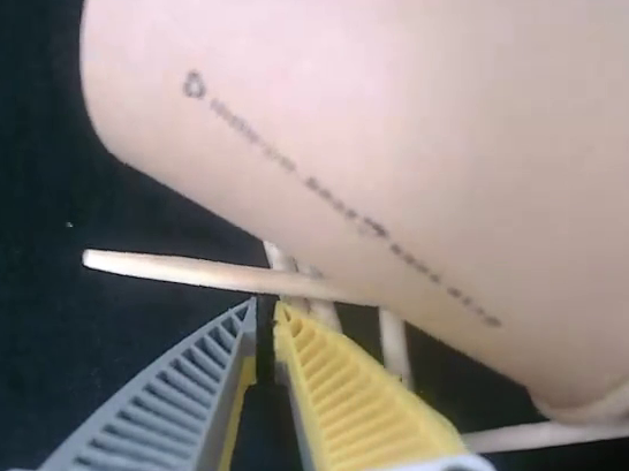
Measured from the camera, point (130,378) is 13.8 centimeters away.
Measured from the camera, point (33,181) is 14.3 centimeters away.
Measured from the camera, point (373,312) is 13.2 centimeters away.
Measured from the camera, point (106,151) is 14.2 centimeters away.
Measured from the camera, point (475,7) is 5.8 centimeters away.
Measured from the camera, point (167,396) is 9.4 centimeters away.
